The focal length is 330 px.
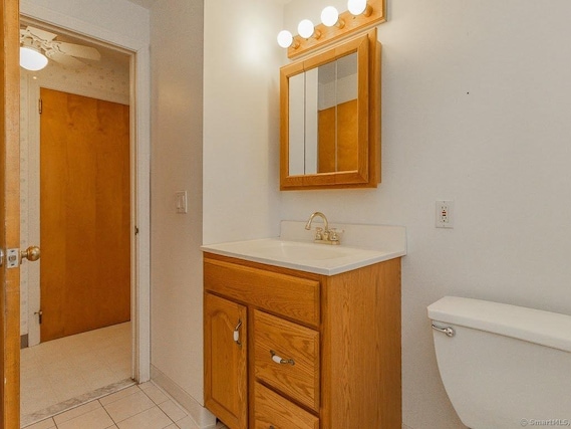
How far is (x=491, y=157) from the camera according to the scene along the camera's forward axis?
1.20 m

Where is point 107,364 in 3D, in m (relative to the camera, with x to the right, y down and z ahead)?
(-1.18, 1.00, 2.22)

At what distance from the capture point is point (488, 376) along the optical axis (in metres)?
0.99

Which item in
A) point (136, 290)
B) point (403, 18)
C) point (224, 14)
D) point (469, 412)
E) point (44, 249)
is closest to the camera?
point (469, 412)

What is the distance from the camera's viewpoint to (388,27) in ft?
4.83

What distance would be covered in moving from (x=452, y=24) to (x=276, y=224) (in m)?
1.27

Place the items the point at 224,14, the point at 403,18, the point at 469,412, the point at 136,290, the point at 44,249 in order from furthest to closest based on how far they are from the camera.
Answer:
the point at 44,249, the point at 136,290, the point at 224,14, the point at 403,18, the point at 469,412

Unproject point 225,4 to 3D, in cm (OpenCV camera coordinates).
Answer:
(-31, -107, 168)

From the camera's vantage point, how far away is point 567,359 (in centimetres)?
86

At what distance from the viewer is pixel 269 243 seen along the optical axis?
174 cm

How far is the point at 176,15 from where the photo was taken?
5.90ft

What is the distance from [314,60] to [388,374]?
1.51 meters

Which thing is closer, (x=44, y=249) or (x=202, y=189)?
(x=202, y=189)

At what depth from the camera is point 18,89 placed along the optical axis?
2.78 feet

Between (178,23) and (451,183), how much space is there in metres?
1.61

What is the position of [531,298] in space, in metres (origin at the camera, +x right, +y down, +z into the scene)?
(0.85, 0.29, 1.11)

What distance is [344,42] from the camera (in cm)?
159

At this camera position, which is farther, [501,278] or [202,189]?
[202,189]

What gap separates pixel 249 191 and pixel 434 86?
1.02 m

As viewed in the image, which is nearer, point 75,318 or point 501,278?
point 501,278

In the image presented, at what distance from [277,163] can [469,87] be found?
1.05 meters

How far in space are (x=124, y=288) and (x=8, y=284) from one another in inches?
89.2

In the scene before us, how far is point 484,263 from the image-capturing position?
1213mm
